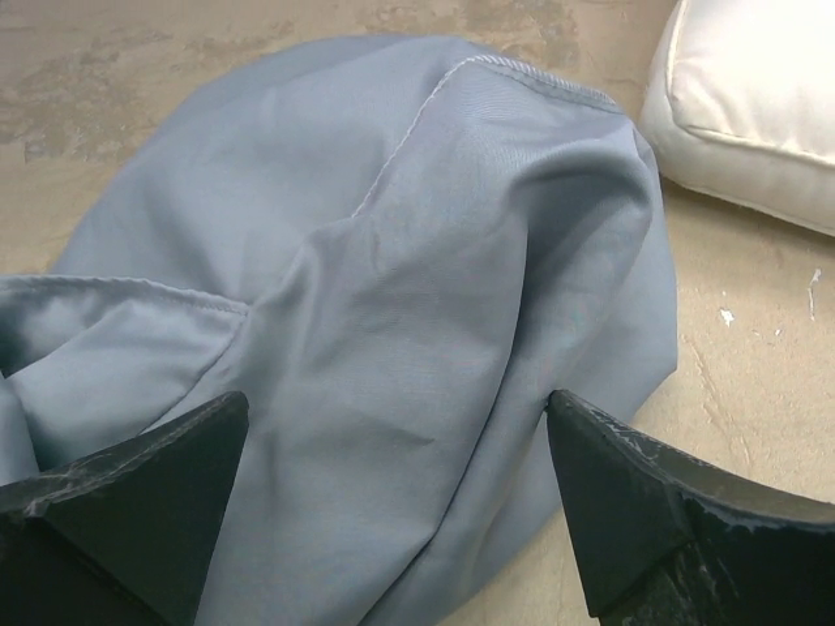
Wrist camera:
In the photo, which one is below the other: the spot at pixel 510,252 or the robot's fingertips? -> In the photo, the robot's fingertips are below the spot at pixel 510,252.
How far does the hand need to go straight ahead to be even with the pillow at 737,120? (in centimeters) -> 12cm ahead.
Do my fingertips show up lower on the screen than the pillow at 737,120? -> Yes.
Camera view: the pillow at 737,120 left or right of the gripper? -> Going by the photo, right.
